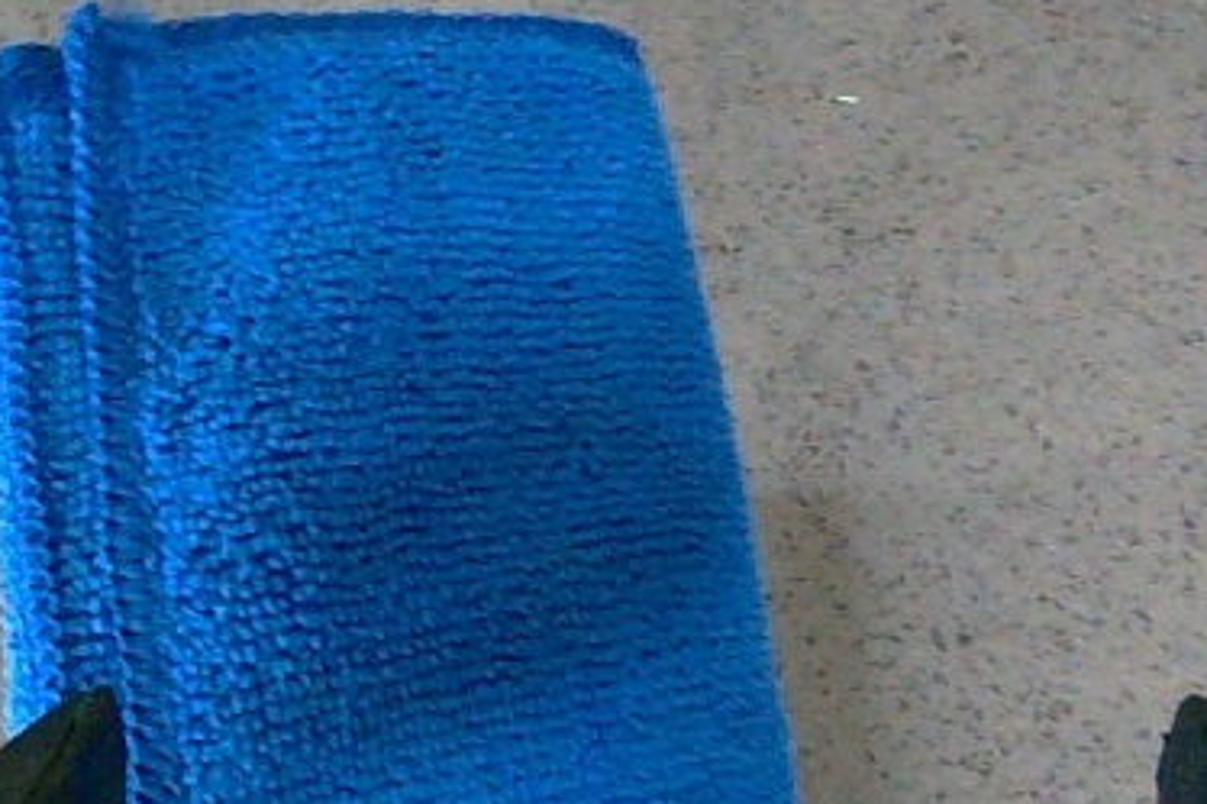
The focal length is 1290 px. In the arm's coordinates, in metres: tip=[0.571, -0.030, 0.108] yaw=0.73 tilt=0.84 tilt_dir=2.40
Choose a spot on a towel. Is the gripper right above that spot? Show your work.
Towel: at (401, 653)
Going straight down, the gripper lands at: (624, 786)
Offset right in the picture ≈ -0.023 m
Offset up in the picture ≈ 0.012 m
Picture right, in the arm's axes = (cos(yaw), sin(yaw)) = (cos(0.73), sin(0.73)) = (0.745, 0.667)
Picture up, in the arm's axes = (-sin(yaw), cos(yaw)) = (-0.667, 0.745)
Move = offset right · picture right + offset up · picture up = -0.023 · (0.745, 0.667) + 0.012 · (-0.667, 0.745) = (-0.025, -0.006) m
Goal = tip + move = (0.571, -0.030) + (-0.025, -0.006) = (0.546, -0.036) m
Distance to move = √((-0.025)² + (-0.006)²) = 0.026 m
Lined up (within 0.02 m)? 0.026 ≥ 0.02, so no
